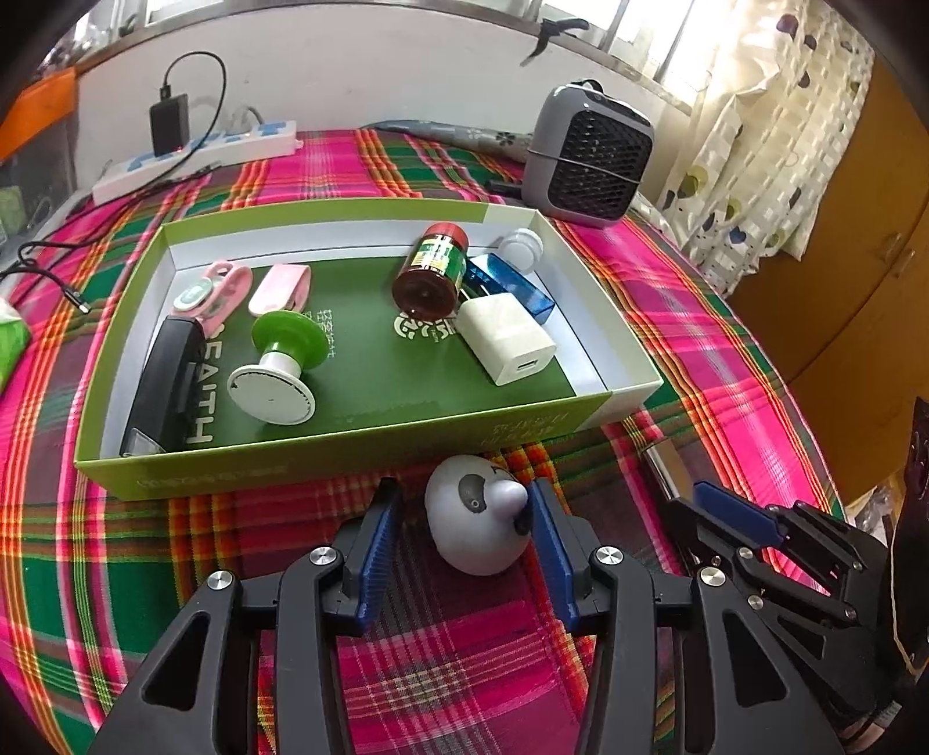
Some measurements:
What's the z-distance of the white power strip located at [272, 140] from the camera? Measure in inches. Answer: It's about 10.2 in away.
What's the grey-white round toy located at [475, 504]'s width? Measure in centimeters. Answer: Approximately 3.1 cm.
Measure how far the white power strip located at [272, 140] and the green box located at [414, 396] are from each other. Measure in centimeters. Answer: roughly 33.4 cm
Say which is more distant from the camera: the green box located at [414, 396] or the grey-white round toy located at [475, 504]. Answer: That's the green box.
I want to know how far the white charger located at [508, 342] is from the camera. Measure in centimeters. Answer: Estimated at 15.5 cm.
